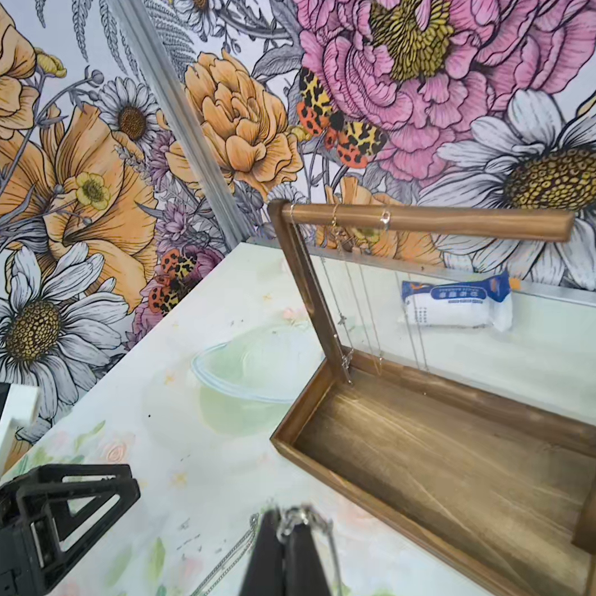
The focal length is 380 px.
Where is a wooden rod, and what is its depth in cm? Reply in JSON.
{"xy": [518, 224], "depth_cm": 23.0}
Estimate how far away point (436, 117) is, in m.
0.46
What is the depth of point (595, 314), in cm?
44.4
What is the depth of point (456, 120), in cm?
45.2
